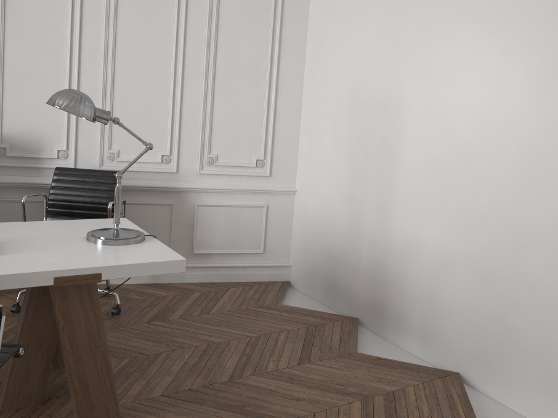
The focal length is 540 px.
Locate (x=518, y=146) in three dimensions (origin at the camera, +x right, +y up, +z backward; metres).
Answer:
(1.24, 0.32, -2.82)

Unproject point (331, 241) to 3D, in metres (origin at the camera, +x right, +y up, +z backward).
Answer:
(0.40, -0.25, -4.19)

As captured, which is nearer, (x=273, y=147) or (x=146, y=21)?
(x=146, y=21)

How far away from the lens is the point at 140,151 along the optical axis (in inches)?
164

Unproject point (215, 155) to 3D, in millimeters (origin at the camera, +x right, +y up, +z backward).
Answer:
(-504, 428, -4321)

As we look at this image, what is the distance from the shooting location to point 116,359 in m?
3.05

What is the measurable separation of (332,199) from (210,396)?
1.87 meters

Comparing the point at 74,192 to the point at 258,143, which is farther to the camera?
the point at 258,143

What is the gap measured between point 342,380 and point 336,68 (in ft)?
7.35

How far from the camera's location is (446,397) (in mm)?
2921

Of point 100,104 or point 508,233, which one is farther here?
point 100,104

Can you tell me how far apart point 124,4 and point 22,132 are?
120 centimetres

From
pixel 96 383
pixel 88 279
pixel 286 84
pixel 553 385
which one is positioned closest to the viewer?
pixel 88 279

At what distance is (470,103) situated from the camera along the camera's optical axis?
10.0ft

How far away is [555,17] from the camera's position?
2.61 metres

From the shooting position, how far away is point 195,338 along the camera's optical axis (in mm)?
3404

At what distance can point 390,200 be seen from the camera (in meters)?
3.63

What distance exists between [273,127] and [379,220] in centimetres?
125

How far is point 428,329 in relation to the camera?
3.40m

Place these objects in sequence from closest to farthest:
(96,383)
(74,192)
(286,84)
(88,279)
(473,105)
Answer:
(88,279), (96,383), (473,105), (74,192), (286,84)

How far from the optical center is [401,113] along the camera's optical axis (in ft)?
11.5

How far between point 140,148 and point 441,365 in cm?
259

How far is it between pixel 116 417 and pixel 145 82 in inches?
98.6
